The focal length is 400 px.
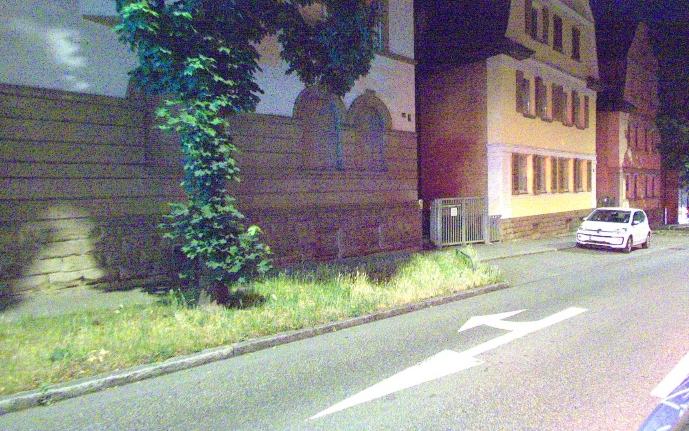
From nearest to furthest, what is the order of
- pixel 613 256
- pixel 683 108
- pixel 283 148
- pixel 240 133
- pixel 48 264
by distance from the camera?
pixel 48 264 → pixel 240 133 → pixel 283 148 → pixel 613 256 → pixel 683 108

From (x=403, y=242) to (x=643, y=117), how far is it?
76.0ft

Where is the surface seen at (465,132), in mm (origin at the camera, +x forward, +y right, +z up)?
(15615, 4812, 3166)

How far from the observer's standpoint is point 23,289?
6.00 m

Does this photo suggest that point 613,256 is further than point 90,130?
Yes

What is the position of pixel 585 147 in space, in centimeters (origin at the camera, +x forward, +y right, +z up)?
(1914, 1188, 320)

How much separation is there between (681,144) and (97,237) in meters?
29.0

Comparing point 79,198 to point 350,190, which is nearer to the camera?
point 79,198

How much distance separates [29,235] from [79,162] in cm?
125

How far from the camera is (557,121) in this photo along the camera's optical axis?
16964mm

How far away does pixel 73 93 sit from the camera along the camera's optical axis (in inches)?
246

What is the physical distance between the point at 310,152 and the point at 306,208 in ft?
4.23

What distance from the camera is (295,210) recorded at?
8832 millimetres

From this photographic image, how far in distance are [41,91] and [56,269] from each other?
259cm

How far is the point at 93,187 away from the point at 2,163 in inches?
44.9

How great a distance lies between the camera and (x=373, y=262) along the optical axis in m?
9.38

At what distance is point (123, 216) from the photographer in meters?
6.80

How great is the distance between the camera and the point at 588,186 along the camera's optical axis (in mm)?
19546

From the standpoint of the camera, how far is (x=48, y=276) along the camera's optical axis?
6177mm

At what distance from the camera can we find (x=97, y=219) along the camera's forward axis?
6.55m

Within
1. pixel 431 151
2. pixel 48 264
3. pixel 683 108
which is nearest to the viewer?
pixel 48 264

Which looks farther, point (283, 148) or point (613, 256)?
point (613, 256)

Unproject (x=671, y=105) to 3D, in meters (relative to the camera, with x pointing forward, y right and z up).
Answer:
(22.37, 18.99, 6.13)
